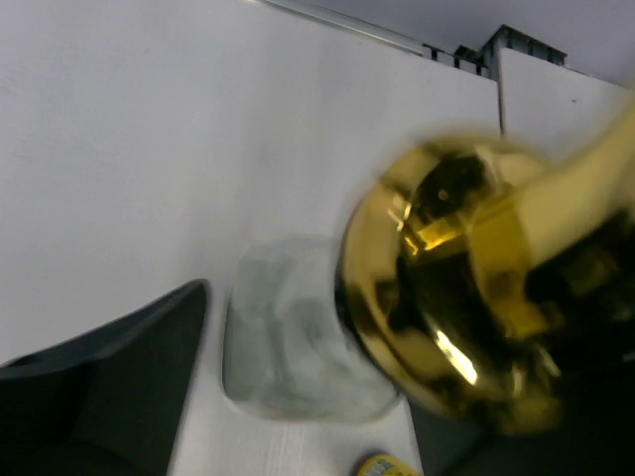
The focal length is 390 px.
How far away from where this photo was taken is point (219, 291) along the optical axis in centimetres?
28.5

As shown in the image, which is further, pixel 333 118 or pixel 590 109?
pixel 590 109

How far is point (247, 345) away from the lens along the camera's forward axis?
0.914 feet

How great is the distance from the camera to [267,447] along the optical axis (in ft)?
0.868

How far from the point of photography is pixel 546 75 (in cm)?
45.2

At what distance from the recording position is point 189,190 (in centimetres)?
30.0

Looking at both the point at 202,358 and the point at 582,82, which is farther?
the point at 582,82

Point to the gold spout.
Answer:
[446, 279]

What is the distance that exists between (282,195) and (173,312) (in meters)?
0.213

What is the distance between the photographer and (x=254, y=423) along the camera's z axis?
0.267 meters

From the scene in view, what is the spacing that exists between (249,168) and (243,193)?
2.4 centimetres

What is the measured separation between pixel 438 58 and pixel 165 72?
31.3 cm

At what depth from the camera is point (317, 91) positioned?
358 millimetres

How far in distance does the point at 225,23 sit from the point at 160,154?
0.481ft

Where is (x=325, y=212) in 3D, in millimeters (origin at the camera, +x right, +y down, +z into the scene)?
(10, -26, 326)

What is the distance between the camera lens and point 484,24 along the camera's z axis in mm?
448

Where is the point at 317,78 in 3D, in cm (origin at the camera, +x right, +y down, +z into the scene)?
(0.4, -15.5, 36.2)

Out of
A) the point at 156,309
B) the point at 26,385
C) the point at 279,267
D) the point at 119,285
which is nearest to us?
the point at 26,385
